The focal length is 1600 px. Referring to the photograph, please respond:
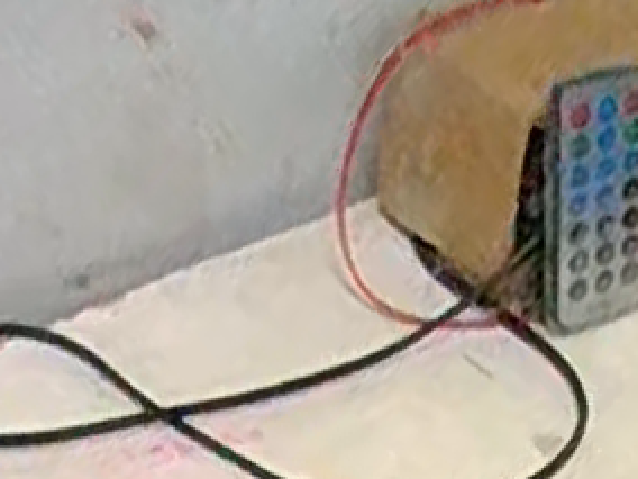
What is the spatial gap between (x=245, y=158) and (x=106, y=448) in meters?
0.123

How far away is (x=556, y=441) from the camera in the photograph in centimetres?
48.3

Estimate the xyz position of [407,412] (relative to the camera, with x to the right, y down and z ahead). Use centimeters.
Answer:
(2.7, 5.3, 48.6)

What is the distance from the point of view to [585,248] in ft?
1.702

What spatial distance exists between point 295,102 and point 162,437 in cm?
13.3

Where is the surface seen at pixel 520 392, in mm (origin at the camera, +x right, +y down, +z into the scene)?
(63, 48, 500)

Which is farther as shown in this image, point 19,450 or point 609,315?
point 609,315

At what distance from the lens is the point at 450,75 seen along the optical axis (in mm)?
520

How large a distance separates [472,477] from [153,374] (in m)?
0.107

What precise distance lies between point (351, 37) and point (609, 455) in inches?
6.72

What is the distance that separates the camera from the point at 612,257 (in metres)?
0.525

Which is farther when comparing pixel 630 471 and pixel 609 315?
pixel 609 315

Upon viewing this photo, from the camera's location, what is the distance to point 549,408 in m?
0.495

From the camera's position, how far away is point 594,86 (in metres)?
0.501

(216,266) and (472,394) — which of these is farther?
(216,266)

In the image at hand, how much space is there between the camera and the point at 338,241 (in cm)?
55.3

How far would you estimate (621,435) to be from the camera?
488mm

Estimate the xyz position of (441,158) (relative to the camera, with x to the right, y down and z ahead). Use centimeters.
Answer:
(4.2, -2.7, 54.0)

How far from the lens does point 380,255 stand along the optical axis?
0.542 m

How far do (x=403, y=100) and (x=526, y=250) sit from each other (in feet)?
0.226

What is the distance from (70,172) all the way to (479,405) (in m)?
0.155
